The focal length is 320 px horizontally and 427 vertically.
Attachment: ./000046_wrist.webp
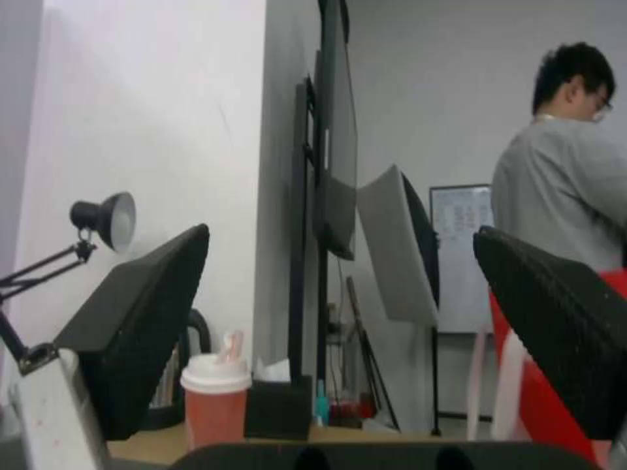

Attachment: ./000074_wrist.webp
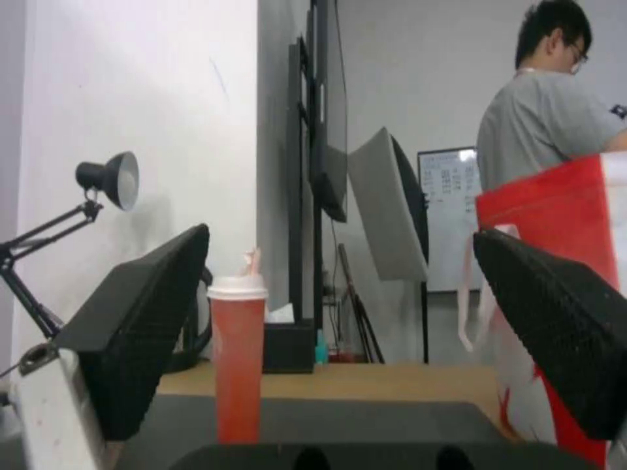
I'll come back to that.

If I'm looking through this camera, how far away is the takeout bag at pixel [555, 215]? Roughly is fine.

35 cm.

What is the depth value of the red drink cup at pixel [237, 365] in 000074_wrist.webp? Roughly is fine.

43 cm.

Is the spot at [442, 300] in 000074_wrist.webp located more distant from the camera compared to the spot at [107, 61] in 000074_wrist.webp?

Yes.

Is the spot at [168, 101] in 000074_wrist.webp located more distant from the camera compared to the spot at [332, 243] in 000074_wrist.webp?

No.

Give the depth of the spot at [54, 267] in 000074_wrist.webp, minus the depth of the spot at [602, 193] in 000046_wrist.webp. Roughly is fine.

20 cm.

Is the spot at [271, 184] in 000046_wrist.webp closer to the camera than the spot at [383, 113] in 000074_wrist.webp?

Yes.

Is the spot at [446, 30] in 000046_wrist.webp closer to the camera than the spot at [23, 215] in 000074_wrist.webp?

No.

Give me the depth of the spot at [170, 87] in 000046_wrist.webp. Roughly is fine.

103 cm.

